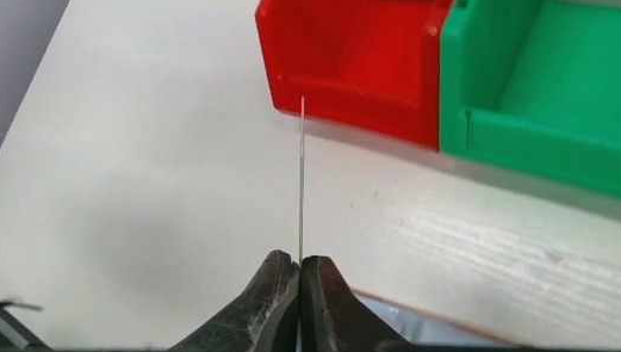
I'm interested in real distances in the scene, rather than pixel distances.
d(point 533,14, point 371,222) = 14.9 centimetres
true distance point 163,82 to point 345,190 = 22.2 centimetres
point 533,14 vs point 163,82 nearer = point 533,14
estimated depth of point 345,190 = 33.0 centimetres
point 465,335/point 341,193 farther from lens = point 341,193
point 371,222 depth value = 31.2 centimetres
